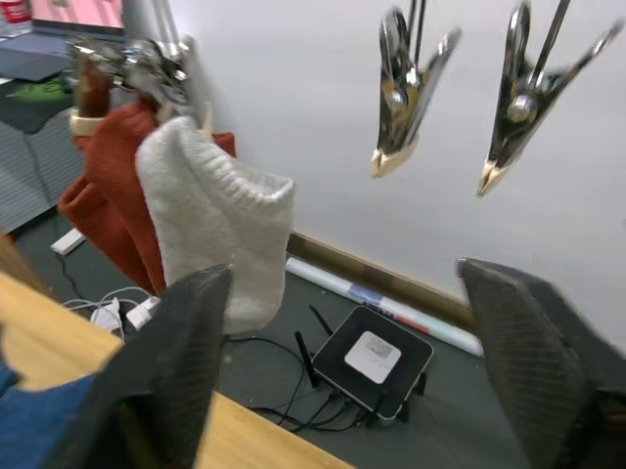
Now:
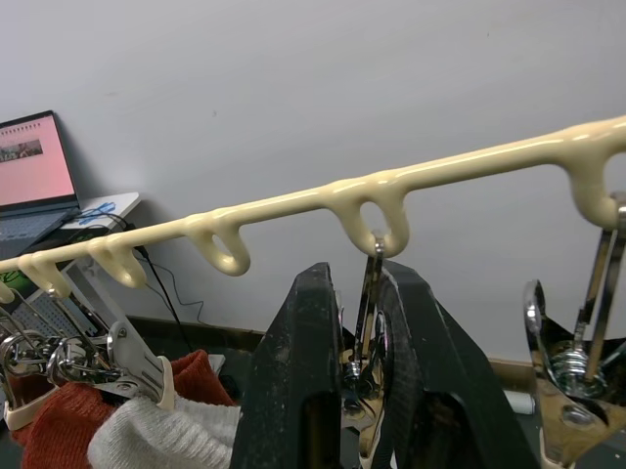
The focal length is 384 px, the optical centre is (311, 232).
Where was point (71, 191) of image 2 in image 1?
[121, 26]
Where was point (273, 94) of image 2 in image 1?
out of view
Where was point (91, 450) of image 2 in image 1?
[141, 151]
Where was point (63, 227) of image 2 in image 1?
hidden
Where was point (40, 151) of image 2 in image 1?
out of view
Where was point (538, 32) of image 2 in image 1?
out of view
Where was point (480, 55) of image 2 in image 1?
out of view
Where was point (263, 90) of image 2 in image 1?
out of view
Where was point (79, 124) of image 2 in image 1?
out of view
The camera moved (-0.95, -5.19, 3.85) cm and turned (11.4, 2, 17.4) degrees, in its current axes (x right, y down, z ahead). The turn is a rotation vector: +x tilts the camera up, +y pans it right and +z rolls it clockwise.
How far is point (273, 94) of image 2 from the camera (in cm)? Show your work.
Same point in image 1: out of view, so can't triangulate
Depth ≈ 72.6 cm
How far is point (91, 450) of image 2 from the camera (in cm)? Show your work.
Same point in image 1: (141, 151)
Lens distortion: small
Without the rotation = (141, 151) rotated by (-11.4, -2, -17.4) degrees = (121, 283)
Parallax in y = 283 − 450 = -167 px
Pixels from centre = 283 − 232 = 51 px
Depth = (focal length × move down − pixels from centre × move ahead) / parallax = (384 × (-5.19) − 51 × 3.85) / (-167) = (-1992.96 − 196.35) / (-167) = -2189.31 / (-167) = 13.1 cm
